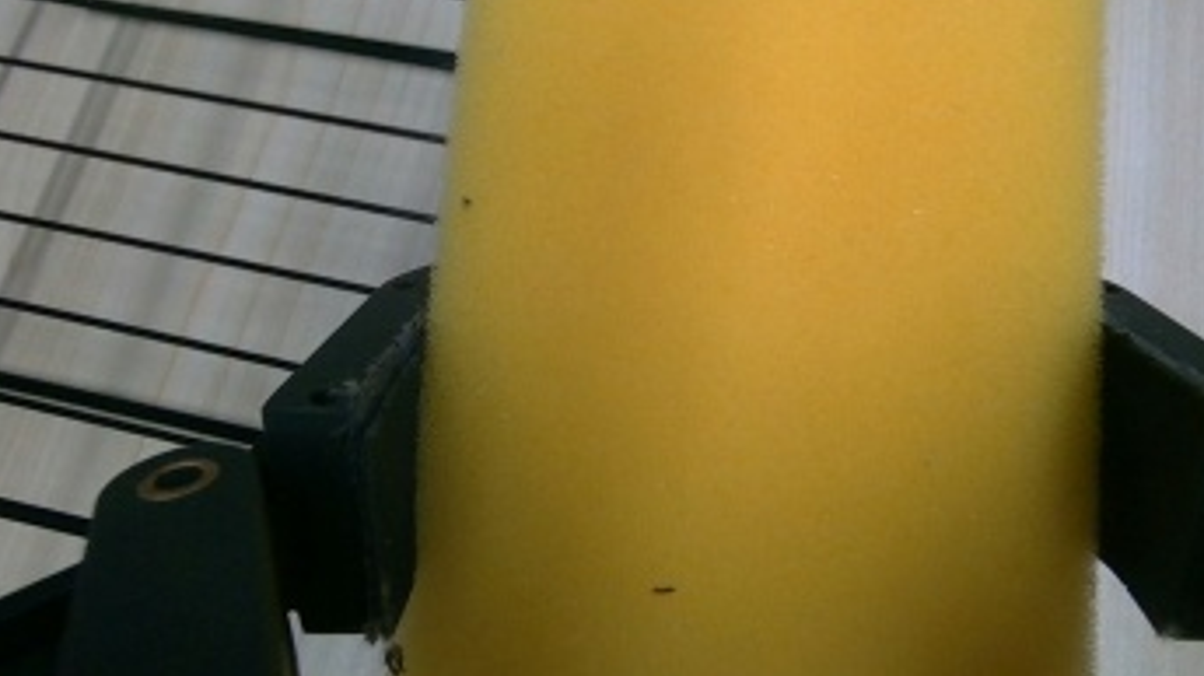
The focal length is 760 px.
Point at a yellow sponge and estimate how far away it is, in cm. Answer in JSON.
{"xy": [764, 320], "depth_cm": 7.1}
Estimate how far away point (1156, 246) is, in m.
0.187
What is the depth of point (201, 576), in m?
0.052
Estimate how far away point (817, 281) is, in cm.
7.1
